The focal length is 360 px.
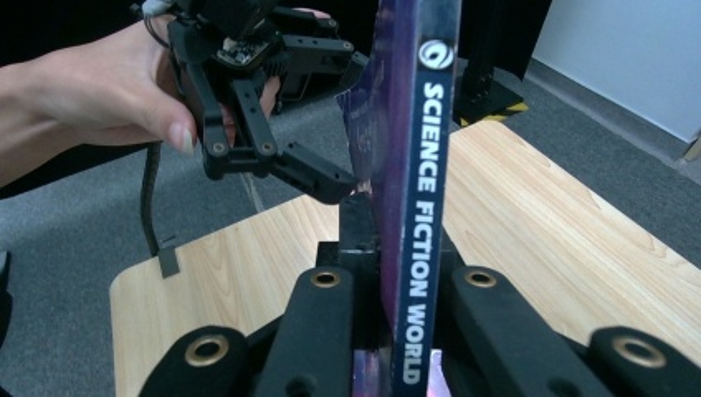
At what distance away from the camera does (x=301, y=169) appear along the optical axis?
17.9 cm

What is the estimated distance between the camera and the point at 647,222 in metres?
1.121

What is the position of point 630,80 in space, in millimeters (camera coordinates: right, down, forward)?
(1047, -439, 1322)

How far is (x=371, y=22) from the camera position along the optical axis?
1.516 metres

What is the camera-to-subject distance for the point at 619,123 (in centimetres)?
141.1

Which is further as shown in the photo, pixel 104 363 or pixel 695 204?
pixel 695 204

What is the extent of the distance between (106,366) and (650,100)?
196.2 centimetres

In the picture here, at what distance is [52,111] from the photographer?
0.681 feet

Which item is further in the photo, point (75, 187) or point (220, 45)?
point (75, 187)

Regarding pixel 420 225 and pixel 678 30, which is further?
pixel 678 30

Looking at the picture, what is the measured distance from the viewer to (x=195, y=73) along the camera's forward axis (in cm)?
17.6

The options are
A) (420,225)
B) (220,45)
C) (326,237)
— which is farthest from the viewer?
(326,237)

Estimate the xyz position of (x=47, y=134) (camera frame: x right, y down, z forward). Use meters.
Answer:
(-0.187, -0.039, 0.221)

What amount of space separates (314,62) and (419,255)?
7.40 inches

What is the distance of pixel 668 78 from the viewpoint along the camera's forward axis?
1215mm

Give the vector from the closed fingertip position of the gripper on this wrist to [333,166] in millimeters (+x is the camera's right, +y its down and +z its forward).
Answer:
(-17, -23, 70)

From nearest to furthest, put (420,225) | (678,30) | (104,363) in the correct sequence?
1. (420,225)
2. (104,363)
3. (678,30)

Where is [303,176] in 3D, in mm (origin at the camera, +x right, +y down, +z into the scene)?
(-23, -11, 181)

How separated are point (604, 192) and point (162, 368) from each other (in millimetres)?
1466

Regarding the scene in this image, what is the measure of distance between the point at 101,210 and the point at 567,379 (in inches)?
64.16

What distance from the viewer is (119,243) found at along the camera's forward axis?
49.08 inches

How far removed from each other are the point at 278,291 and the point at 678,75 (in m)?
1.504

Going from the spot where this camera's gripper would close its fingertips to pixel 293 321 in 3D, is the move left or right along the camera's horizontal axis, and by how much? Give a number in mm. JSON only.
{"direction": "left", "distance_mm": 18}

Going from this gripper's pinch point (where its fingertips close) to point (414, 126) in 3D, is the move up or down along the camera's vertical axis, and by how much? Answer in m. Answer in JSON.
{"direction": "up", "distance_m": 0.018}

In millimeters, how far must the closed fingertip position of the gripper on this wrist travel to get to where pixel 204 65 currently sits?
131

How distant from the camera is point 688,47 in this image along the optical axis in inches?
44.67

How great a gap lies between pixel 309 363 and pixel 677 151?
1.707 metres
